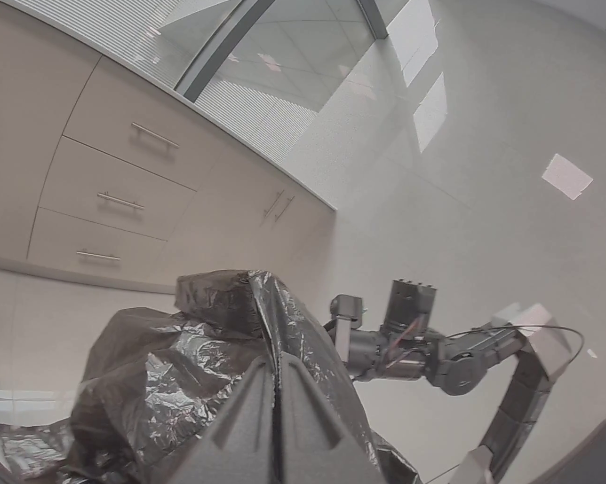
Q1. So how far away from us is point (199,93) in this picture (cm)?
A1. 91.6

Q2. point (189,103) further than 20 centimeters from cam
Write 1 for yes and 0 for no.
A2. 1

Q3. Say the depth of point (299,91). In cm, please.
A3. 136.3

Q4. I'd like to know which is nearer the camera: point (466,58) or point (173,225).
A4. point (173,225)

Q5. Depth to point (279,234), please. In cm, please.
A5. 122.1

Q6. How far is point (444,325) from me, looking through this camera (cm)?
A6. 98.6

